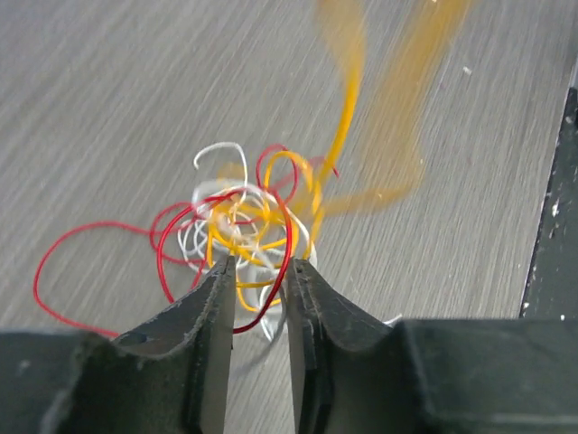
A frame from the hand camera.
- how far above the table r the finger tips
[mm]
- 117mm.
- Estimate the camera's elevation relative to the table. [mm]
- 263mm.
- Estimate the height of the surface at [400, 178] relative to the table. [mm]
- 0mm.
